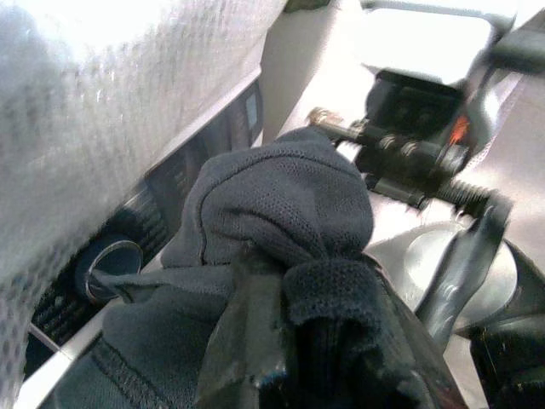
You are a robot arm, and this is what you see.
Give me the depth of the spot at column 255, row 254.
Options: 84 mm | 49 mm | 254 mm | 146 mm
84 mm
What is the distance between the camera and the dark grey garment @ column 273, row 213?
Options: 55 mm | 85 mm | 130 mm
85 mm
What's the range from the camera to the spot at column 147, row 122?
Options: 59 mm | 109 mm | 201 mm
201 mm
In this picture, how far from the camera is the spot at column 167, row 330?
Options: 102 mm | 47 mm
102 mm
I'd like the distance from the camera to the spot at column 238, row 113.
Options: 249 mm | 1054 mm | 652 mm | 403 mm
403 mm
Is the spot at column 126, row 354 or is the spot at column 67, row 68 the farther one from the camera?
Options: the spot at column 126, row 354 | the spot at column 67, row 68
the spot at column 67, row 68
